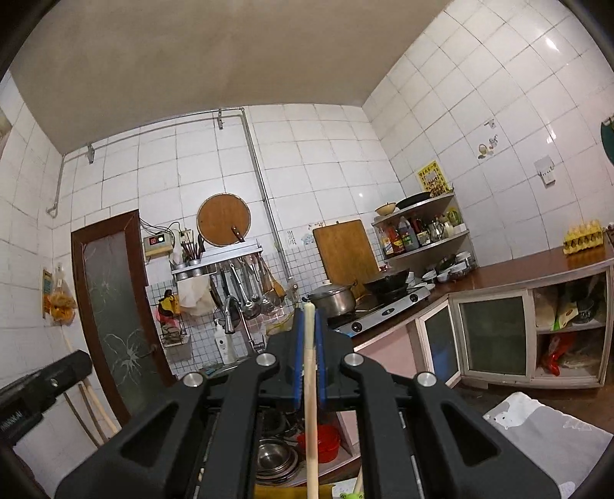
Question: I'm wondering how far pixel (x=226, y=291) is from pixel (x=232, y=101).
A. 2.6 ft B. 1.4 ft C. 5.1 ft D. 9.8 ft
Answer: C

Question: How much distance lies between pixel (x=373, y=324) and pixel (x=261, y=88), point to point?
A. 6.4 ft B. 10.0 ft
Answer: A

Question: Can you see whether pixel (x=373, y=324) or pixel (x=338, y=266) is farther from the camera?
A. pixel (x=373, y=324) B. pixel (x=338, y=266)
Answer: B

